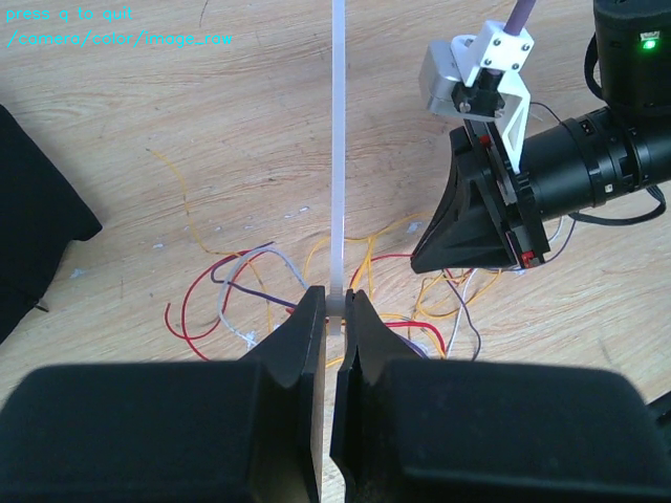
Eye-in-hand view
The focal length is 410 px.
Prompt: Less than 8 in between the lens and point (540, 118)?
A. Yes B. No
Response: B

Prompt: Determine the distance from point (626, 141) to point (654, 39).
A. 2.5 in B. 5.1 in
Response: A

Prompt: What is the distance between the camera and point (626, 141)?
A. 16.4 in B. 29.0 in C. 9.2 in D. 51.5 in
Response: C

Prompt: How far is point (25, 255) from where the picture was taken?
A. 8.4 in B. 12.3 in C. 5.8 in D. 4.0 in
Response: B

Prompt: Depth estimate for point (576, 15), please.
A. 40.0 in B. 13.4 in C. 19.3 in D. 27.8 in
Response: C

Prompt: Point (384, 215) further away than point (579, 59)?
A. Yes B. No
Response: B

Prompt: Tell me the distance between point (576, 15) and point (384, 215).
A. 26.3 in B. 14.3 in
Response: B

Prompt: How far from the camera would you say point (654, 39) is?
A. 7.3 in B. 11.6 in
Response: A

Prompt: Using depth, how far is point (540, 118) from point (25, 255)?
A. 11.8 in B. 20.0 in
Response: B

